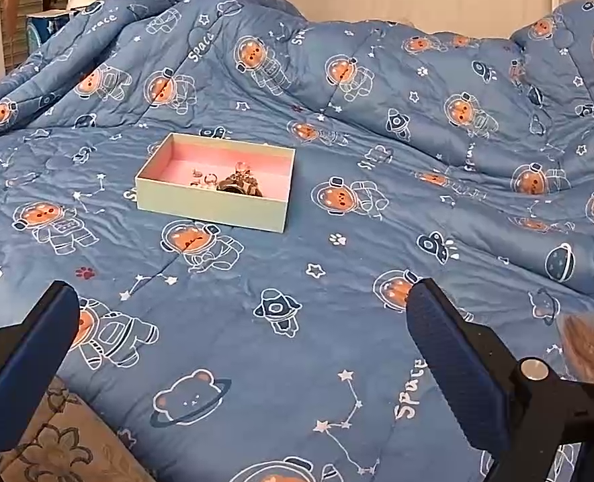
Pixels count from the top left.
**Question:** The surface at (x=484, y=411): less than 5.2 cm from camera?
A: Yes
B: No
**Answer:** B: No

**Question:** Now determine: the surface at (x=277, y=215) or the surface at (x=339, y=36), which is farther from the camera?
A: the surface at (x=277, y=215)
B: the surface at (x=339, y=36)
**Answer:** B: the surface at (x=339, y=36)

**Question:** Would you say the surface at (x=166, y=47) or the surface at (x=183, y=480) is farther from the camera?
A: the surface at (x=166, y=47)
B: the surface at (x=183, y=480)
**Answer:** A: the surface at (x=166, y=47)

